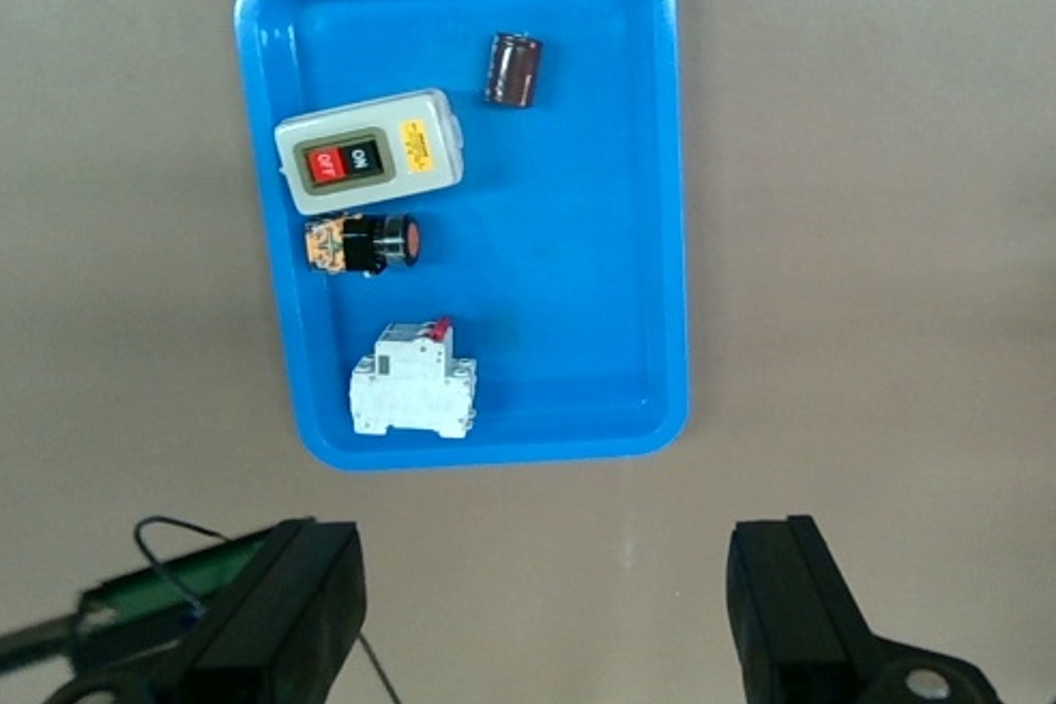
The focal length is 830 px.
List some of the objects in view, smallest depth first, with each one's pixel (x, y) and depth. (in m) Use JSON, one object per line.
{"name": "brown cylindrical capacitor", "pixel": [516, 59], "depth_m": 0.504}
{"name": "white circuit breaker", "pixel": [411, 378], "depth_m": 0.543}

